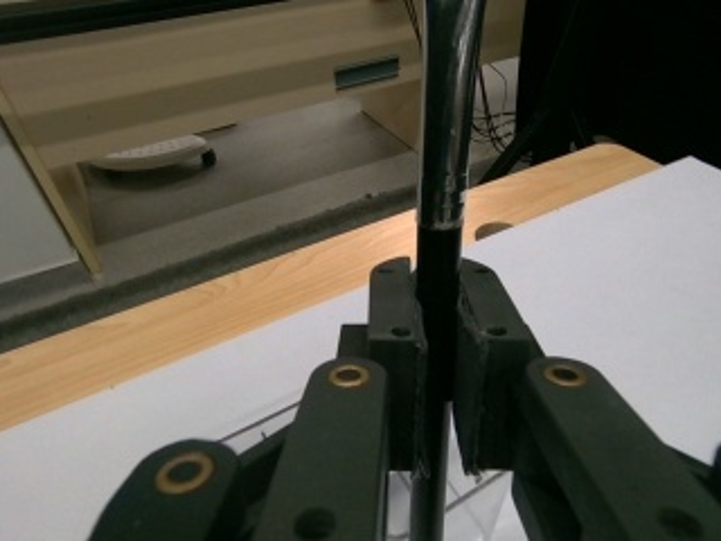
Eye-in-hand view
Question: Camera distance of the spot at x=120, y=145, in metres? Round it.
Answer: 1.25

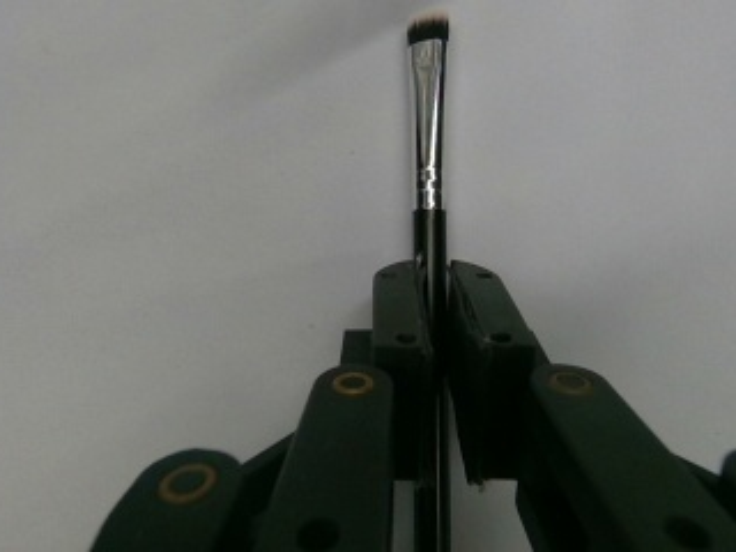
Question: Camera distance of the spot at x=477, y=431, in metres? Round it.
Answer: 0.08

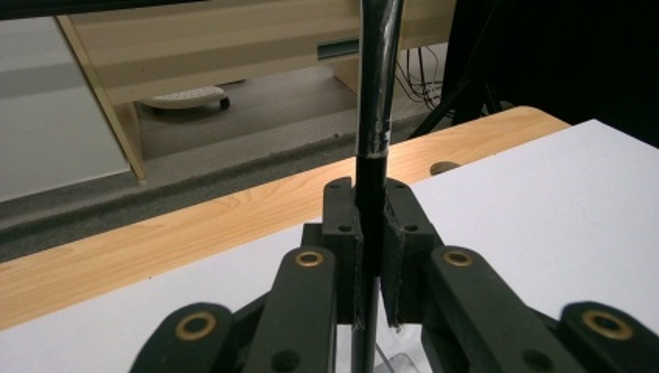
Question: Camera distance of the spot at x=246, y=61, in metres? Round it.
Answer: 1.26

